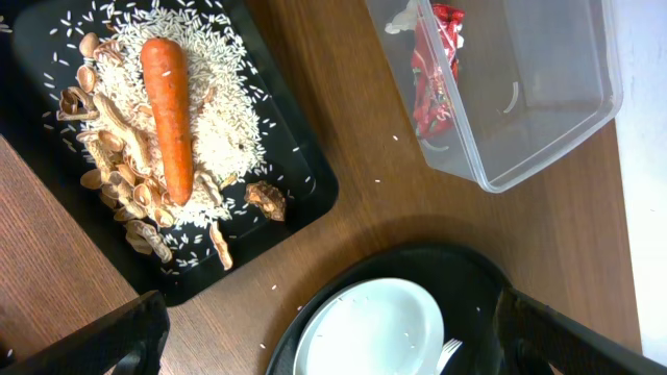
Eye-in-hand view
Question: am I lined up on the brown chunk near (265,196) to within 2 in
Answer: no

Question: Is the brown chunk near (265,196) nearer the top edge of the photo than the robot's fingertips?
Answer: yes

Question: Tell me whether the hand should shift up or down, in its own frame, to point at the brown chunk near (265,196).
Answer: down

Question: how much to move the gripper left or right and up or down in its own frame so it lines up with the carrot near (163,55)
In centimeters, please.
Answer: left by 12.7 cm / up by 5.1 cm

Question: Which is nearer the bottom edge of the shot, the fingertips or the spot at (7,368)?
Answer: the spot at (7,368)

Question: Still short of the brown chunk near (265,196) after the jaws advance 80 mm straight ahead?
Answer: yes

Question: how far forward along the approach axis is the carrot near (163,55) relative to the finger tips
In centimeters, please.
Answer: 19.6 cm

